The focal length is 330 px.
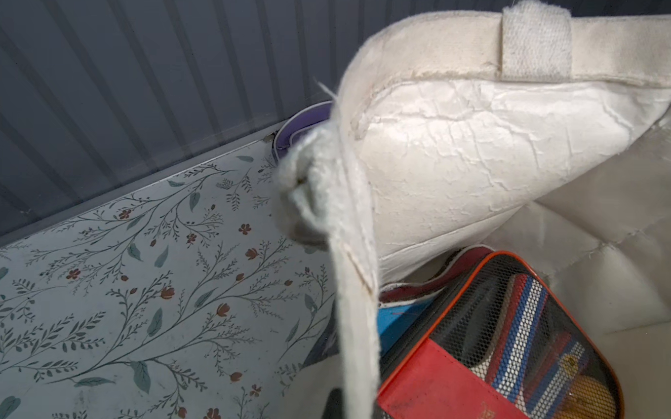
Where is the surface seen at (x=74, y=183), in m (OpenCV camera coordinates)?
(-0.376, -0.034, 0.497)

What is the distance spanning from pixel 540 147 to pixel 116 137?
526 mm

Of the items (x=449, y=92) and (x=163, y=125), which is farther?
(x=163, y=125)

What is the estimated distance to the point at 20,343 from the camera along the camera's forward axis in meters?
0.38

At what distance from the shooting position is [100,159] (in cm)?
49.4

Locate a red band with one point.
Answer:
[491, 409]

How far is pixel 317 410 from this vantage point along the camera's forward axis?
104 millimetres

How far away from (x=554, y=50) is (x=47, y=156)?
57.1 cm

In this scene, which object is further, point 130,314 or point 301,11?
point 301,11

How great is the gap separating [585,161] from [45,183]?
614 millimetres

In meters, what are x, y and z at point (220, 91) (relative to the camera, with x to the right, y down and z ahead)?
(-0.173, -0.168, 0.515)

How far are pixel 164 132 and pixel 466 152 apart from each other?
0.49 metres

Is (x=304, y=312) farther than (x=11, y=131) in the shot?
No

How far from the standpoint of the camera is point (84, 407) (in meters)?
0.34

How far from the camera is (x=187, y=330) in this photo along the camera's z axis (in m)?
0.39

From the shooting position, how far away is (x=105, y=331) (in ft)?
1.27

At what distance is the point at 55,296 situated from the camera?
41.4cm

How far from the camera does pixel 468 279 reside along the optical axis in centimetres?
24.0
